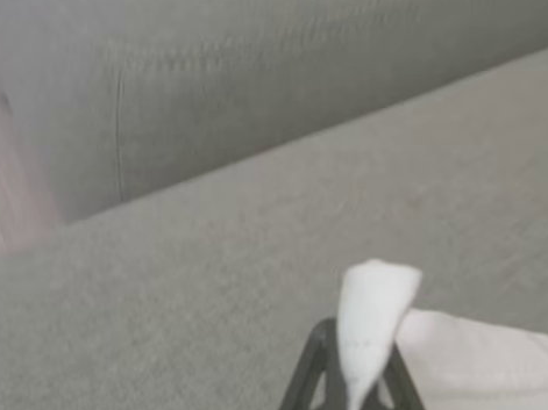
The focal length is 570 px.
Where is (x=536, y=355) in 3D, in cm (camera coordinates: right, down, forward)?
(7.8, 4.4, 15.7)

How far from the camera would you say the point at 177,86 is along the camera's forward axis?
341mm

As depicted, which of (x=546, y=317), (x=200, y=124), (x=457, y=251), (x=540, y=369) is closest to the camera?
(x=540, y=369)

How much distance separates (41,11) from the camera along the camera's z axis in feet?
1.220

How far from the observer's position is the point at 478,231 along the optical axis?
7.90 inches

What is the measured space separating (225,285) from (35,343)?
0.198 ft

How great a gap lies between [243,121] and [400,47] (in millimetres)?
116

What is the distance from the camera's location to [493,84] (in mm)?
279

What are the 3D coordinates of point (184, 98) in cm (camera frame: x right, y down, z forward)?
(-4.9, -5.9, 34.3)

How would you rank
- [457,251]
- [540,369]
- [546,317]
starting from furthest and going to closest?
[457,251] > [546,317] > [540,369]

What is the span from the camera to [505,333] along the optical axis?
165 mm

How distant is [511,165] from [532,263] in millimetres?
52

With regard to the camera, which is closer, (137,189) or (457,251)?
(457,251)

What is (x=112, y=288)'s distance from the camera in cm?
19.4

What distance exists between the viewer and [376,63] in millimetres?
376

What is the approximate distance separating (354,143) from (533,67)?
0.115 meters

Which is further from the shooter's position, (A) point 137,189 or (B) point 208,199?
(A) point 137,189

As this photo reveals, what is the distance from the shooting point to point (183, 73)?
0.340 meters

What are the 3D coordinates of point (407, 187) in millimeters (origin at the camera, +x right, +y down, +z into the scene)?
(52, -7, 221)

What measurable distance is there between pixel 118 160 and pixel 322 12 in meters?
0.152

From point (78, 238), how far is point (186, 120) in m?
0.146

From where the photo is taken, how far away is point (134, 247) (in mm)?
209

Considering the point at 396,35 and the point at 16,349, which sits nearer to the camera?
the point at 16,349
